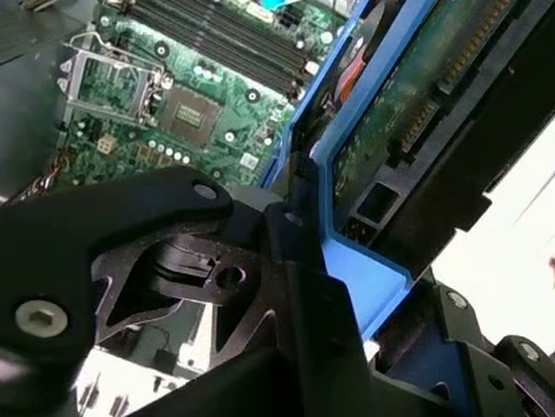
Point (x=94, y=106) is at a depth of 420mm.
Point (x=285, y=80) sits 406mm from the camera.
Checking point (x=81, y=342) against point (x=547, y=377), the farther from the camera turns out to be point (x=547, y=377).
Point (x=71, y=166) is more remote from the camera than point (x=399, y=119) by 338mm.
Looking through the camera, point (x=401, y=106) is about 127mm away.
The 3D distance between point (x=401, y=106) and point (x=71, y=166) comes to 392mm.
